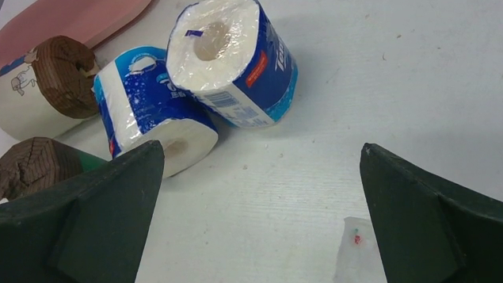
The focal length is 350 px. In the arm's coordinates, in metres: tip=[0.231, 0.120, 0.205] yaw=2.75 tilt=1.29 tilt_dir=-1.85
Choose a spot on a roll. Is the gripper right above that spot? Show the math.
Roll: at (231, 63)
Where the gripper would land: (344, 202)
Offset right in the image ≈ -0.070 m
Offset up in the image ≈ 0.110 m
Image right, in the arm's axes = (cos(yaw), sin(yaw)) = (cos(2.75), sin(2.75)) = (-0.924, 0.382)
Image up, in the arm's axes = (-sin(yaw), cos(yaw)) = (-0.382, -0.924)
Move = offset right × image right + offset up × image up = -0.070 × (-0.924, 0.382) + 0.110 × (-0.382, -0.924) = (0.023, -0.128) m
Goal = tip + move = (0.231, 0.120) + (0.023, -0.128) = (0.254, -0.008) m
Length of the move = √(0.023² + (-0.128)²) = 0.130 m
Lined up (within 0.02 m)? 0.130 ≥ 0.02, so no
